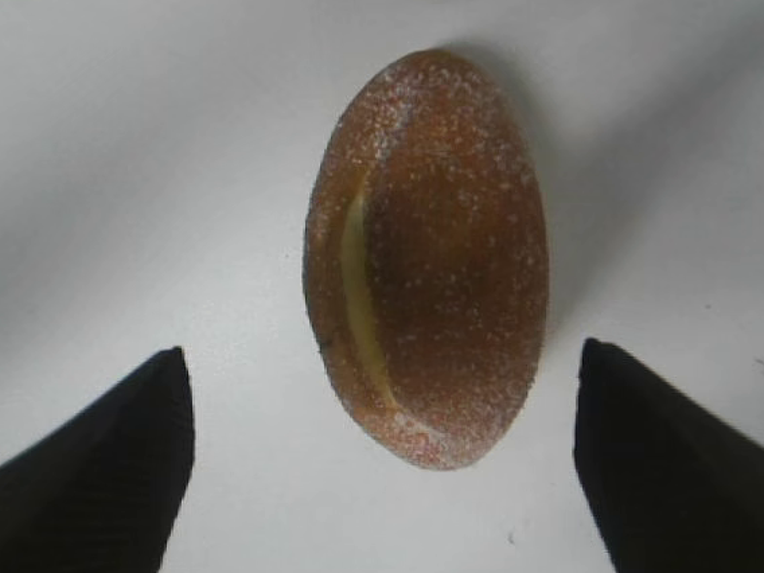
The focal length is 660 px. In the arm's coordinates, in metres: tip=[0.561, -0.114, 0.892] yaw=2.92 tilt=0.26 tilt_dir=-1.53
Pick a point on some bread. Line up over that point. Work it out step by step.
Bread: pixel (427, 261)
Spot straight below the gripper: (389, 336)
Error right in the picture ≈ 0.009 m
Error up in the picture ≈ 0.017 m
Picture right, in the arm's axes = (cos(yaw), sin(yaw)) = (cos(2.92), sin(2.92)) = (-0.976, 0.220)
Picture up, in the arm's axes = (-sin(yaw), cos(yaw)) = (-0.220, -0.976)
Move = error right · picture right + error up · picture up = 0.009 · (-0.976, 0.220) + 0.017 · (-0.220, -0.976) = (-0.013, -0.015) m
Goal = tip + move = (0.561, -0.114) + (-0.013, -0.015) = (0.548, -0.129) m
Distance to move = √((-0.013)² + (-0.015)²) = 0.01985 m
Lined up already (within 0.02 m)? 0.01985 < 0.02, so yes
